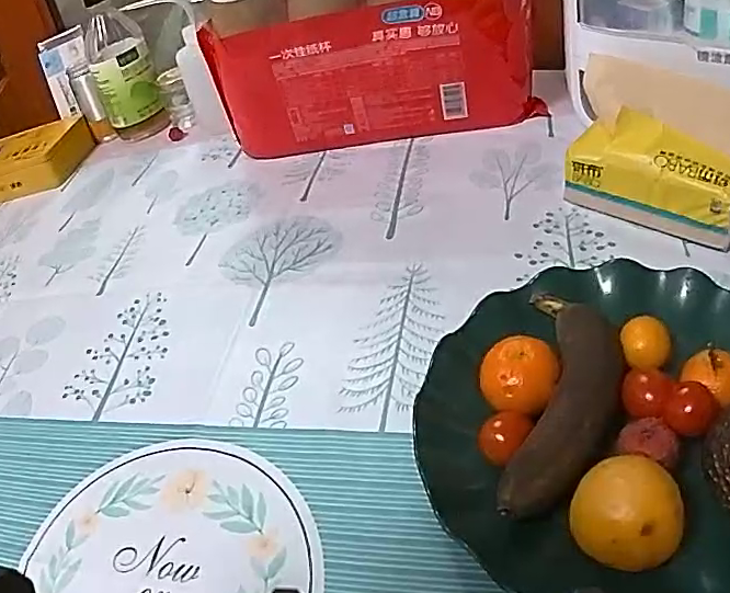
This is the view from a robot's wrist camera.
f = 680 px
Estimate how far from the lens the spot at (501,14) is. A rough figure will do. around 53 cm
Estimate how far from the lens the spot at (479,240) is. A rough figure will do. around 49 cm
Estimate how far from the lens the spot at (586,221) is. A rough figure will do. around 48 cm
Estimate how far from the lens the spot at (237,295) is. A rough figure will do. around 50 cm
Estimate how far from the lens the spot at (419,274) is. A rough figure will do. around 47 cm
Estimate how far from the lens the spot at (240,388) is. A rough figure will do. around 42 cm
